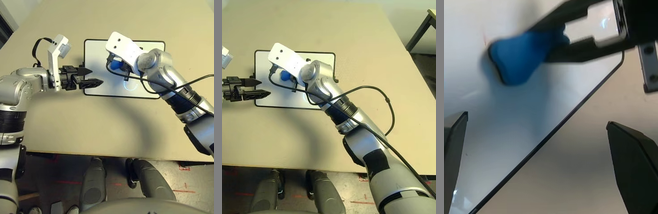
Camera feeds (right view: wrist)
camera to the spot at (458, 5) longer than camera to the eraser @ (521, 56)?
Answer: No
What's the range from the camera to the spot at (549, 21) in cm?
Answer: 20.8
How far apart are the spot at (498, 110) and the eraser @ (521, 56) in real space, point to point in cm?
Answer: 5.0
hey which is further back, the spot at (527, 63) or the spot at (656, 206)
Answer: spot at (527, 63)
The spot at (450, 51): more than 22 cm from the lens or not?
Answer: No
Camera distance of the spot at (499, 135) in cm?
Answer: 21.7
Looking at this photo, what's the depth of the spot at (498, 110) in cm?
Answer: 21.4
